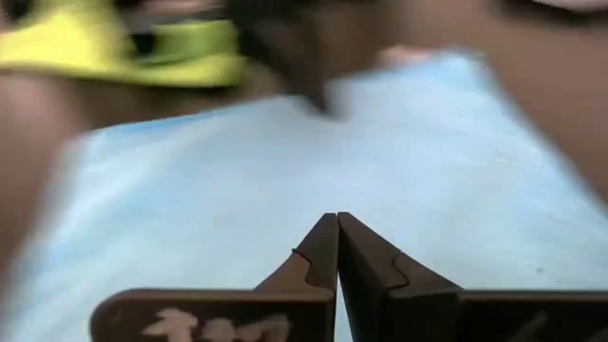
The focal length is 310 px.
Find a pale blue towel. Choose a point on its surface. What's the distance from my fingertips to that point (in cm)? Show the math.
Where the fingertips would meet: pixel (335, 225), depth ~ 10.9 cm
Pale blue towel: pixel (197, 193), depth ~ 19.3 cm
Ahead = object depth - fingertip depth = 19.3 - 10.9 = 8.4 cm
Right of the fingertips ~ -7.8 cm
Down from the fingertips ~ -0.6 cm
Straight-line distance = sqrt(ahead**2 + right**2 + down**2) = sqrt(8.4**2 + (-7.8)**2 + (-0.6)**2) = 11.5 cm
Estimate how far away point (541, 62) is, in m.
0.22
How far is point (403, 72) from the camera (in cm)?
23.4
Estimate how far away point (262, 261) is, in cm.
16.1
